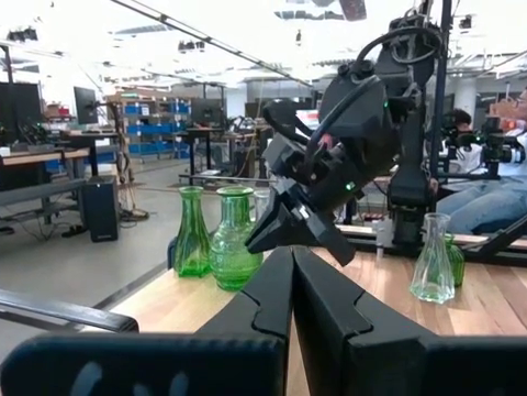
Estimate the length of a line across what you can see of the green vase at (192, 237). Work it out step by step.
Physical span ≈ 13.4 cm
Edges: (192, 186), (192, 276)
Span in pixels = 276 − 186 = 90 px
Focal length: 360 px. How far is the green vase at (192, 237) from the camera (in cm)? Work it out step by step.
Distance = focal length × physical span / span in pixels = 360 × 13.4 / 90 = 53.6 cm
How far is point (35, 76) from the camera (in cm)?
475.0
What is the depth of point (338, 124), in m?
0.33
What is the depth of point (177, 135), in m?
5.21
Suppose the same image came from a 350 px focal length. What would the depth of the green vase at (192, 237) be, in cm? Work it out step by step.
Distance = focal length × physical span / span in pixels = 350 × 13.4 / 90 = 52.1 cm
